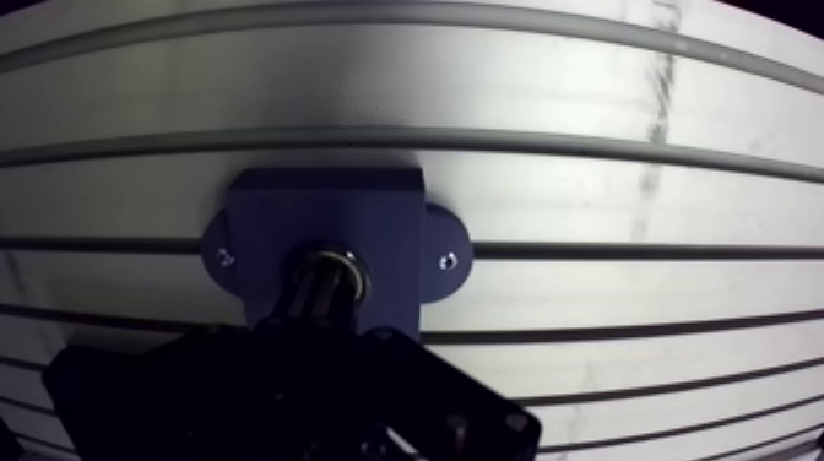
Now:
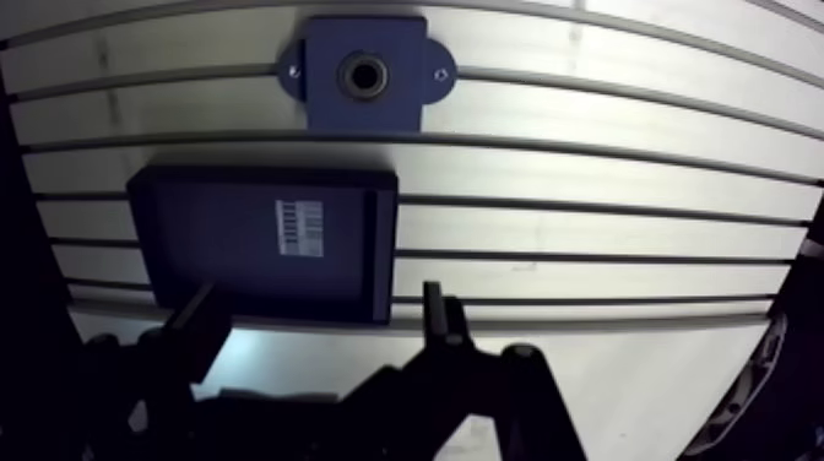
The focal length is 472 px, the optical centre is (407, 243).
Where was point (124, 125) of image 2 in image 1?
[32, 296]
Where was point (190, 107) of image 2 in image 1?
[101, 285]
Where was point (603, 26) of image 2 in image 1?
[689, 164]
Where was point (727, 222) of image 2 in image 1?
[795, 371]
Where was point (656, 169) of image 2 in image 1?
[728, 337]
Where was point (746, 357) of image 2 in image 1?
out of view
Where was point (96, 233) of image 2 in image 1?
[32, 399]
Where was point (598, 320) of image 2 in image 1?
out of view
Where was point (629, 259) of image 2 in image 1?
[680, 430]
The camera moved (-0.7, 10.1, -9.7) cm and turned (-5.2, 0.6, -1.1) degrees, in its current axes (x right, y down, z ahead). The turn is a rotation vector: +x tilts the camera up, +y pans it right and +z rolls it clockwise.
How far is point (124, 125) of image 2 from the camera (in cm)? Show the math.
In image 1: (32, 296)
Lens distortion: too large to triangulate
Depth ≈ 31.4 cm
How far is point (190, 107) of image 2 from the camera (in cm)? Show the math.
In image 1: (101, 285)
Lens distortion: too large to triangulate
Depth ≈ 31.0 cm
